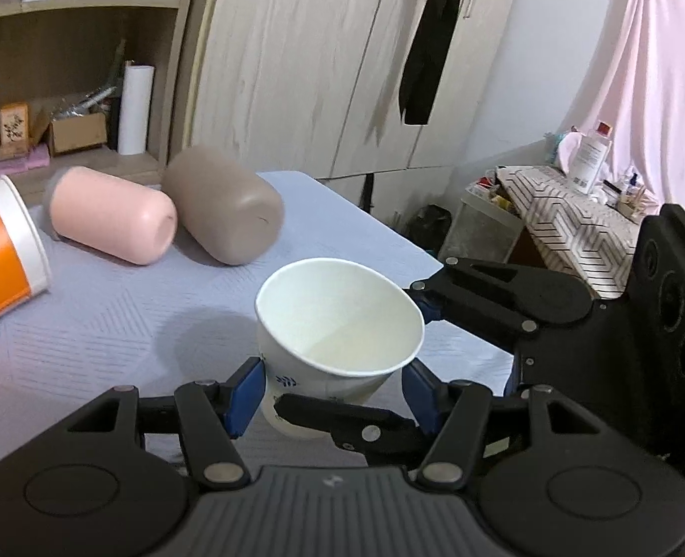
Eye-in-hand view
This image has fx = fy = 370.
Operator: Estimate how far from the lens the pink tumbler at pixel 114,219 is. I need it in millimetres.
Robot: 239
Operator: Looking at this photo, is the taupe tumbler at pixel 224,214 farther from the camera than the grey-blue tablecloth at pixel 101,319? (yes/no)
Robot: Yes.
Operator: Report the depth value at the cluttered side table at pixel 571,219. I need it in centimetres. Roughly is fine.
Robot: 63
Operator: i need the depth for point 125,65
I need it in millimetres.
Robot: 562
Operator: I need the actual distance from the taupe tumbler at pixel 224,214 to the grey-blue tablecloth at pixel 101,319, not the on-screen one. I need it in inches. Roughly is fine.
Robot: 5
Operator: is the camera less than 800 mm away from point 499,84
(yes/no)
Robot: No.
